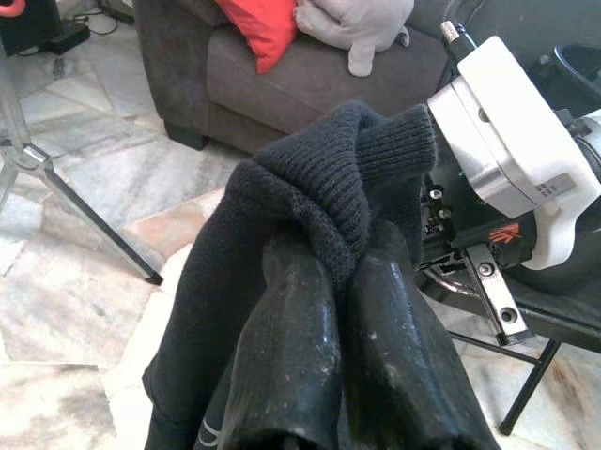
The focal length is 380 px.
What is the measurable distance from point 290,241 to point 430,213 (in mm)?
97

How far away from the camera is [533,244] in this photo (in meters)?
0.15

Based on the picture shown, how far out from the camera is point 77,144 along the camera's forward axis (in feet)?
3.36

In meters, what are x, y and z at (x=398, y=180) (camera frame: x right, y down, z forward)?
(0.024, -0.012, 0.096)

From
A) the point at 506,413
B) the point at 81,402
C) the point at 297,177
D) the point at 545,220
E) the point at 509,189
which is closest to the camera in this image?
the point at 297,177

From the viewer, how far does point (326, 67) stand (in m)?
0.84

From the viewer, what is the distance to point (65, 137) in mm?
1029

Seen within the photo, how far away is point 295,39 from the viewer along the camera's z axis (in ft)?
2.77

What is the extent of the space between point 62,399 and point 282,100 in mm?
740

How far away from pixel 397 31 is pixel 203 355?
90.4 centimetres

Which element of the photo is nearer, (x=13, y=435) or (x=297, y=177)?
(x=297, y=177)

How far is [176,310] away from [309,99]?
803 mm

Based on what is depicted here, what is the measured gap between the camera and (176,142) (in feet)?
3.69

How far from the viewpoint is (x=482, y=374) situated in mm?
887

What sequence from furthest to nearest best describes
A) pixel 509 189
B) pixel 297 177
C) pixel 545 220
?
1. pixel 545 220
2. pixel 509 189
3. pixel 297 177

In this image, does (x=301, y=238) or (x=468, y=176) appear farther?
(x=468, y=176)

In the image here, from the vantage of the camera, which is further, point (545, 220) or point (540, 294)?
point (540, 294)

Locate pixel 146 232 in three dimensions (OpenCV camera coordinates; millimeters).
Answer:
(-383, 12, 918)

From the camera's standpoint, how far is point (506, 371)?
904 mm

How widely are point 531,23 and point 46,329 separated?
1008 millimetres

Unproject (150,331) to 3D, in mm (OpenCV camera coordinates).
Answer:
(-317, 217, 783)

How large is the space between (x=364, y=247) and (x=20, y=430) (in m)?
0.79

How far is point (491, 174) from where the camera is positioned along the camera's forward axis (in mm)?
114
